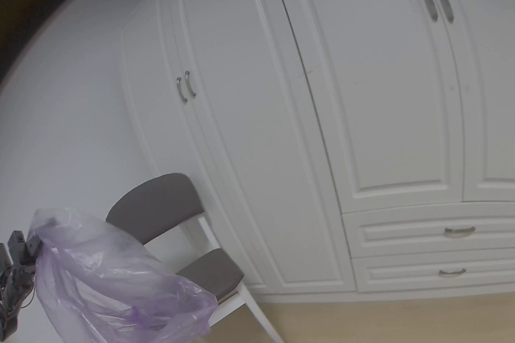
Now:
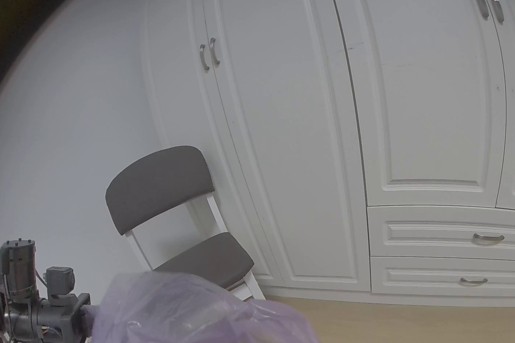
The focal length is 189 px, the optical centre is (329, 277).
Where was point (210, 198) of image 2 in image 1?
[201, 218]
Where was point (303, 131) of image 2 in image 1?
[277, 152]
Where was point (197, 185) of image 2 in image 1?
[188, 208]
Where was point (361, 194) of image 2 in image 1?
[335, 204]
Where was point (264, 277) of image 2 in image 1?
[258, 286]
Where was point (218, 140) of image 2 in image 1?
[203, 165]
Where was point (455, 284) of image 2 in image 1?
[435, 276]
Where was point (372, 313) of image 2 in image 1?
[360, 311]
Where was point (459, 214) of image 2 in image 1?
[427, 212]
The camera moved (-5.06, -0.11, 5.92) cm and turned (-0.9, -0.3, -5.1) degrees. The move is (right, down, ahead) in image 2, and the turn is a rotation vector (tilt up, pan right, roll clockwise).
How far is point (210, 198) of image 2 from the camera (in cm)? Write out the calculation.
Match in image 1: (201, 218)
Lens distortion: too large to triangulate
Depth by eye ≈ 59.1 cm
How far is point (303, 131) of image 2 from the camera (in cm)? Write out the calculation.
Match in image 1: (277, 152)
Lens distortion: too large to triangulate
Depth by eye ≈ 44.0 cm
